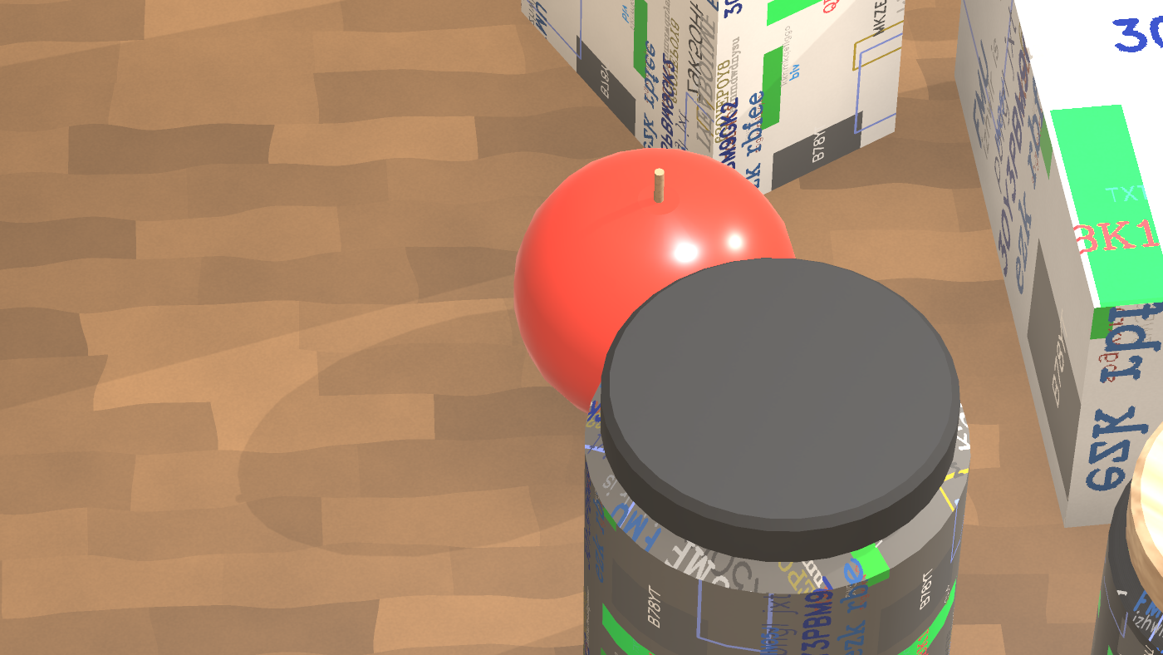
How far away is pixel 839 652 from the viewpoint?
3.394ft

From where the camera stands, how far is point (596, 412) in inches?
41.20

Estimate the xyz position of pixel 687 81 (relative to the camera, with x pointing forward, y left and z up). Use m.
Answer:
(1.209, -0.028, 0.066)

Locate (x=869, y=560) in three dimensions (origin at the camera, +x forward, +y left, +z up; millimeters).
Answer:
(1018, -65, -53)

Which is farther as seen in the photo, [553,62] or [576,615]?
[553,62]

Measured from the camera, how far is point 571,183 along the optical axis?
3.814 feet

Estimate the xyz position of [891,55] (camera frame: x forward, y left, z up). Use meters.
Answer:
(1.232, -0.085, 0.074)

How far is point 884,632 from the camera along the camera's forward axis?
103.7 centimetres

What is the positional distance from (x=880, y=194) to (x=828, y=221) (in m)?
0.018

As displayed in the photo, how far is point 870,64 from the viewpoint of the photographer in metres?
1.229

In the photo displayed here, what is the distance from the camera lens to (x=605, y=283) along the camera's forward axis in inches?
44.84

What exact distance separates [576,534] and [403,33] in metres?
0.188

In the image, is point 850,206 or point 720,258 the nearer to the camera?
point 720,258

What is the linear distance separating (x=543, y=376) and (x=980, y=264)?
134mm

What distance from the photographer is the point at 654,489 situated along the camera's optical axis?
1.011 m

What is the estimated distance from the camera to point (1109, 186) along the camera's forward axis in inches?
44.26

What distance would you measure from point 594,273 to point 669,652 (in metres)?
0.133

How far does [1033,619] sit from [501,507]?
14.0cm

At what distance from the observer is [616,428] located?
1.021 m

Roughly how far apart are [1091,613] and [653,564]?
16.8 cm

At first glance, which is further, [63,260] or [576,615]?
[63,260]
